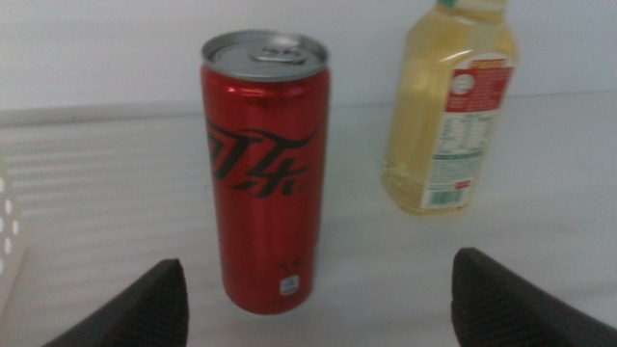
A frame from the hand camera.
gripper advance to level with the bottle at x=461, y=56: 0.17 m.
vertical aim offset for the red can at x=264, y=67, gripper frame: Up 0.05 m.
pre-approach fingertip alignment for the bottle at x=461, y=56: Right 0.09 m / up 0.04 m.
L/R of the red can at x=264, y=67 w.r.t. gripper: Left.
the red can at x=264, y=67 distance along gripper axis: 0.08 m.
